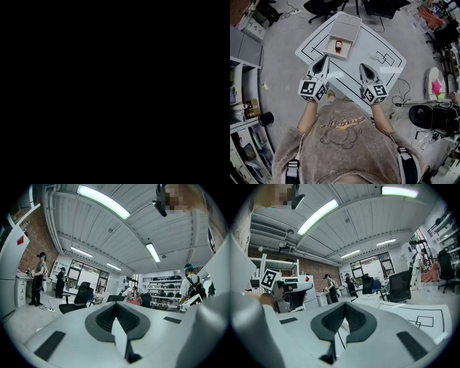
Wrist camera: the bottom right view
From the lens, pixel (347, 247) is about 2.796 metres away.
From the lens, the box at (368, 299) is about 0.425 metres away.
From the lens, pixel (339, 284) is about 4.495 metres away.
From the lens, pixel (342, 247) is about 2.905 metres away.
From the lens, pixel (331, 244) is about 2.407 metres away.
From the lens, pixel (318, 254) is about 3.006 metres away.
